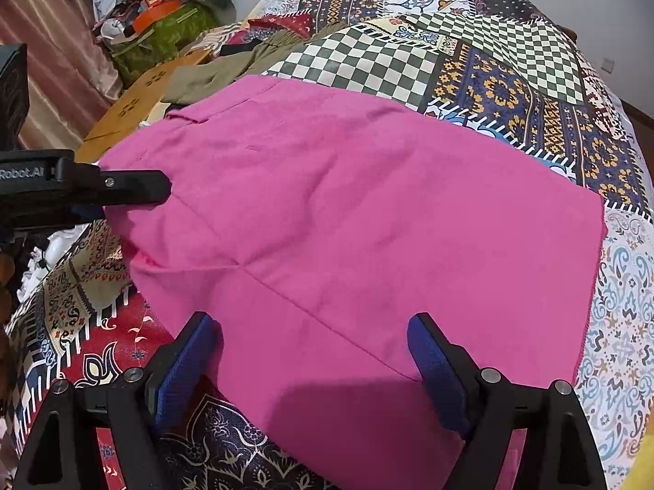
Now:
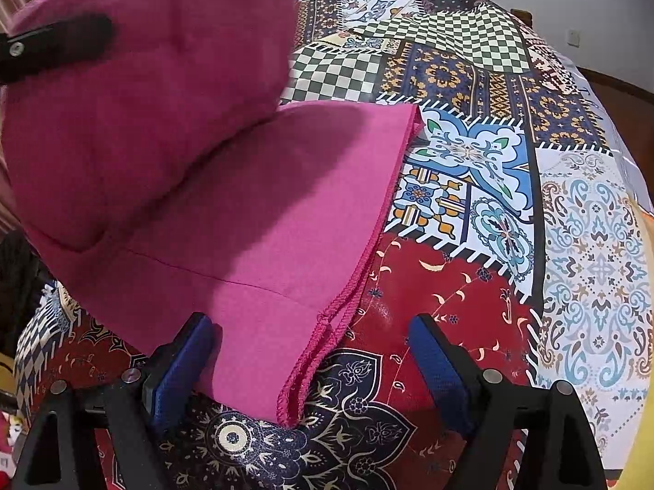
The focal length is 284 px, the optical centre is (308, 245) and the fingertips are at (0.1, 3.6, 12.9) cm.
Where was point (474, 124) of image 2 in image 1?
[527, 155]
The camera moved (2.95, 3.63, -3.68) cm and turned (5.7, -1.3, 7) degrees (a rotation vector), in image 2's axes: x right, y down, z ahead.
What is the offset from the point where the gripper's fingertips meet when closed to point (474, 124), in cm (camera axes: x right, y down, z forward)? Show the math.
Match in image 1: (527, 155)
Lens distortion: too large to triangulate
Depth by eye ≈ 24.5 cm
Right of the camera ≈ 17.8 cm
Down from the camera ≈ -13.0 cm
From the fingertips = (right, down, depth) - fingertips = (17.8, -13.0, 24.5) - (0.1, 3.6, 12.9) = (17.7, -16.6, 11.6) cm
Between the fingers? no
